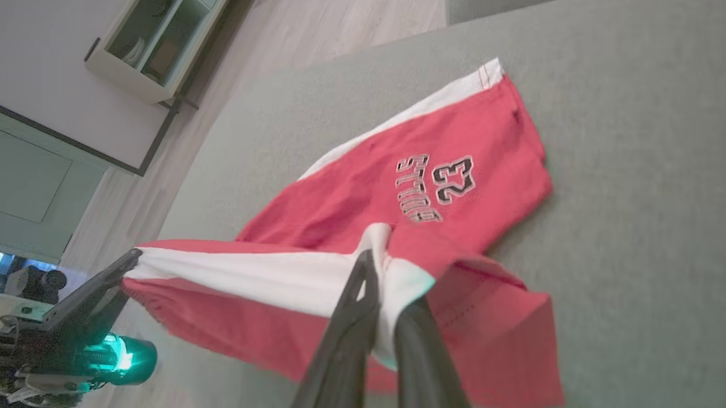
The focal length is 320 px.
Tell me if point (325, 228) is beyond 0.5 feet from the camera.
yes
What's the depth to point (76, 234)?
roughly 8.2 feet
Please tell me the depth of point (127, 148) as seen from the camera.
roughly 6.6 feet
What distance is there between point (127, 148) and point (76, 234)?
roughly 3.5 feet
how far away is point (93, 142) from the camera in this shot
roughly 6.2 feet
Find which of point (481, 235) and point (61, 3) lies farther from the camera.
point (61, 3)
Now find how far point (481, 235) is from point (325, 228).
roughly 0.4 feet
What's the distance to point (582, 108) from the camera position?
roughly 0.7 feet
